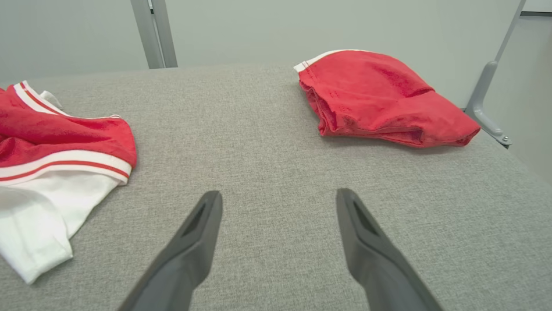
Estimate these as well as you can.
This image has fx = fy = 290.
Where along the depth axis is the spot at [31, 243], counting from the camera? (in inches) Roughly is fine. 7 in from the camera.
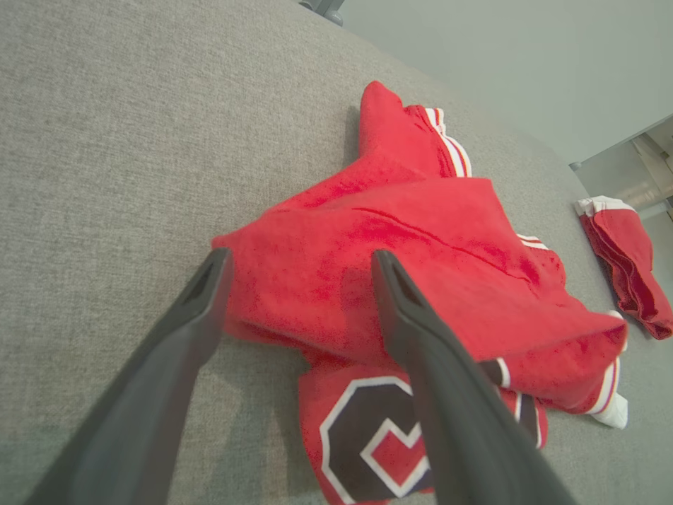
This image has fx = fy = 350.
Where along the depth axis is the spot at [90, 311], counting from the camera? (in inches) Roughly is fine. 4 in from the camera.
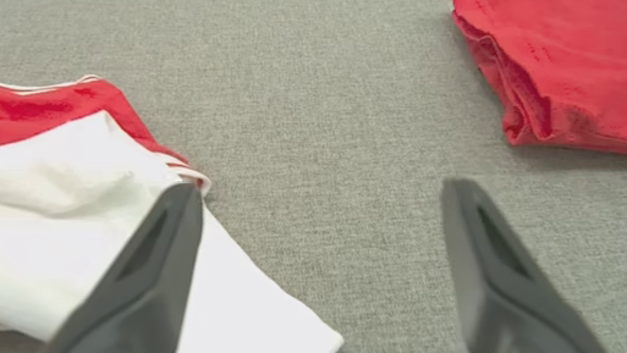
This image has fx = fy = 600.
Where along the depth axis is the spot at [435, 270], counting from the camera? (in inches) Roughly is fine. 9 in from the camera.
